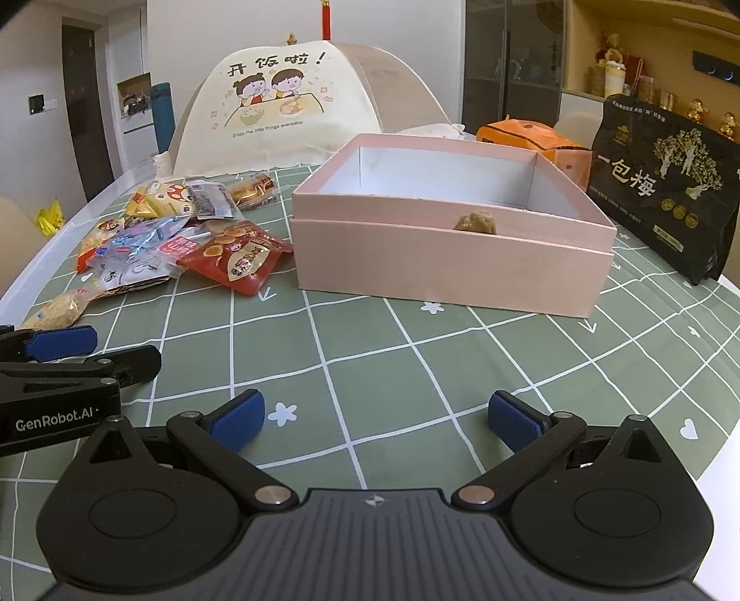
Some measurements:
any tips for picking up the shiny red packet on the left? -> Pinch it gently by an edge or corner so the contents don't get crushed.
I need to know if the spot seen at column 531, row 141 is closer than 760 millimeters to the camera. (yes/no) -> yes
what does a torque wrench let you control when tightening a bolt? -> How much torque is applied.
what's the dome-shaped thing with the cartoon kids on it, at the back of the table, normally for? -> It looks like a mesh-style food cover, normally used to keep flies and dust off dishes on the table.
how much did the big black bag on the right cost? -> Can't tell from a photo.
